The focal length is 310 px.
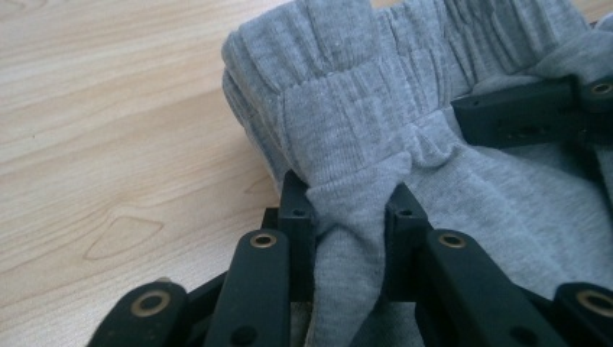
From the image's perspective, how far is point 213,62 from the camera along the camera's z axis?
0.182 m

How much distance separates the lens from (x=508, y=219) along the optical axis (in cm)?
9.9

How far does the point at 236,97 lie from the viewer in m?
0.099

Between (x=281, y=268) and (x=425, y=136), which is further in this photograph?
(x=425, y=136)

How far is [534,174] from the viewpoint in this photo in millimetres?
111

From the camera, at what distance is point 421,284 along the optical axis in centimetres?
7.7

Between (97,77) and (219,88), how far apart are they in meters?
0.065

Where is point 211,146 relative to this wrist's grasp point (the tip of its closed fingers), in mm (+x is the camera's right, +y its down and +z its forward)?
(-57, -21, 42)

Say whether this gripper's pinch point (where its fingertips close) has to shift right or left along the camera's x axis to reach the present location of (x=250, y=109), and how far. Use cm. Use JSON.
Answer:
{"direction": "left", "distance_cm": 2.7}

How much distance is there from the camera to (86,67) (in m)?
0.171

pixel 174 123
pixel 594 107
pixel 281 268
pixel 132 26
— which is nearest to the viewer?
pixel 281 268

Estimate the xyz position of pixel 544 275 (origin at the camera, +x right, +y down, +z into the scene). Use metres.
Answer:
(0.071, 0.031, 0.093)

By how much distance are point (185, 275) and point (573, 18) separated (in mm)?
155

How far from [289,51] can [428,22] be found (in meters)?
0.055

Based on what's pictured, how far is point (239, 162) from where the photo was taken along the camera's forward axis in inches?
6.00

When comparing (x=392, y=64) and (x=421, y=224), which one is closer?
(x=421, y=224)

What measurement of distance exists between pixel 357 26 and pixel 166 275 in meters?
0.114

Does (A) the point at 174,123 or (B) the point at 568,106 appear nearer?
(B) the point at 568,106

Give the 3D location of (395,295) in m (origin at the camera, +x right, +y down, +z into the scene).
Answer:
(0.023, 0.032, 0.083)

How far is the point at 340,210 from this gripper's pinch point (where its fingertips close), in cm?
2.8

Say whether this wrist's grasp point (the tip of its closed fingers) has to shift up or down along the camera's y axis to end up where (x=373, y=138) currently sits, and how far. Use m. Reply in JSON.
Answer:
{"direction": "up", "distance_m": 0.018}

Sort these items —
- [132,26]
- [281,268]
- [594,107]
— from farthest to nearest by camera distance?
[132,26] → [594,107] → [281,268]

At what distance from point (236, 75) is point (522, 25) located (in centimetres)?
8.7

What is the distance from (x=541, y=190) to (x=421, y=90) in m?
0.054

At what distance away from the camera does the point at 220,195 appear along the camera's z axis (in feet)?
0.469

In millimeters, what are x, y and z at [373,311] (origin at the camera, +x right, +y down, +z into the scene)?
(19, 39, 89)

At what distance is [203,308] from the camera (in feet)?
0.212
